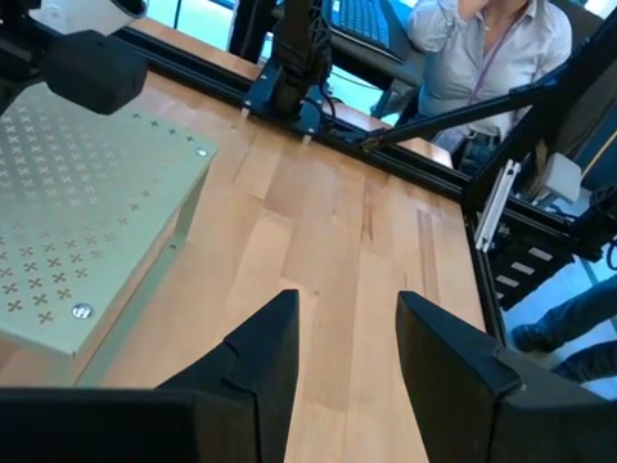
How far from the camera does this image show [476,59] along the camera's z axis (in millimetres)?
1091

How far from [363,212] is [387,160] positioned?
146mm

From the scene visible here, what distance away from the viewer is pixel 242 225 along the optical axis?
509mm

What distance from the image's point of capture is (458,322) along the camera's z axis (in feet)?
0.28

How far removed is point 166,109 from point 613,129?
330.3cm

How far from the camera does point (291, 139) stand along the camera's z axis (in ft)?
2.24

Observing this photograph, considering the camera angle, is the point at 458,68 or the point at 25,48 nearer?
the point at 25,48

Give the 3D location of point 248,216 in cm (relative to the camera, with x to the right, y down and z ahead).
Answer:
(-7.5, -1.8, 52.3)

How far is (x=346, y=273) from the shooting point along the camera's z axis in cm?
52.1

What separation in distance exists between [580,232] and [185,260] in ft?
2.32

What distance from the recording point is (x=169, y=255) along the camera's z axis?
43.8 centimetres

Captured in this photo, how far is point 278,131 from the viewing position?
682 millimetres

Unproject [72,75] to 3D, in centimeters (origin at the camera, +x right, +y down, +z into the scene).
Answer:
(-13.0, -8.6, 22.8)

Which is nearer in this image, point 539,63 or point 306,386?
point 306,386

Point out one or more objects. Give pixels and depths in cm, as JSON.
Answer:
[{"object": "table", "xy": [328, 245], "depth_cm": 54.4}]

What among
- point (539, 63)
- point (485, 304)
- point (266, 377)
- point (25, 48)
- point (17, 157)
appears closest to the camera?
point (266, 377)

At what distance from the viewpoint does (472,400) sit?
67mm

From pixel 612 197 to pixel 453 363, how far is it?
31.87 inches
